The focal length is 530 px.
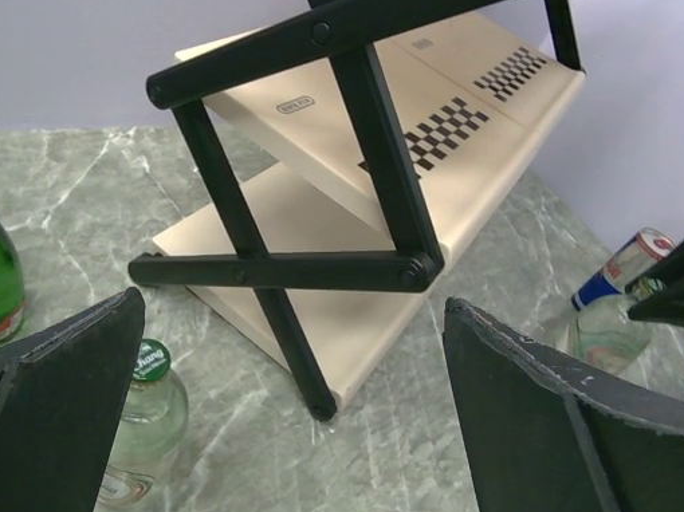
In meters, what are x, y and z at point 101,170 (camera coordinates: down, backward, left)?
(-0.098, -0.586, 0.277)

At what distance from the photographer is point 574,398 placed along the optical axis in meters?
0.080

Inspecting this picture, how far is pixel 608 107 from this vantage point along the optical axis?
85.3cm

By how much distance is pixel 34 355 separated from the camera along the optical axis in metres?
0.094

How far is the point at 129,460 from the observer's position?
31.4 cm

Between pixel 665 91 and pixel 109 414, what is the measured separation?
2.925ft

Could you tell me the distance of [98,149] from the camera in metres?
0.607

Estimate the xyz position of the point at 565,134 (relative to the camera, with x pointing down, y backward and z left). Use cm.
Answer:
(-21.0, -92.0, -38.4)

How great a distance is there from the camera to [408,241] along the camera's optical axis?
32.5cm

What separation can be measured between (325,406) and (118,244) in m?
0.267

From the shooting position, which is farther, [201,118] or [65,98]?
[65,98]

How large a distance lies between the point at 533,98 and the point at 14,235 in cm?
54.1

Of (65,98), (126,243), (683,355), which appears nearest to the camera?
(126,243)

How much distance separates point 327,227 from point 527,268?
30.6 cm

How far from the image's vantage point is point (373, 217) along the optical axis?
0.340m

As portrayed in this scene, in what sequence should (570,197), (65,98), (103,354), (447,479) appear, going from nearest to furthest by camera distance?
(103,354) → (447,479) → (65,98) → (570,197)

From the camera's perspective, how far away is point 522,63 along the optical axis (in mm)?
617

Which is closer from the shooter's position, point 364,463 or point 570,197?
point 364,463

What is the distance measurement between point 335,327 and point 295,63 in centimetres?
29.5

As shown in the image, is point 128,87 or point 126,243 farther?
point 128,87

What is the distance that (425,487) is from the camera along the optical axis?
1.554 ft

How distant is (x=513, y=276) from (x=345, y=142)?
426mm

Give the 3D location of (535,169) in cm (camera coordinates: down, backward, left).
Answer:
(-15.7, -96.8, -35.1)
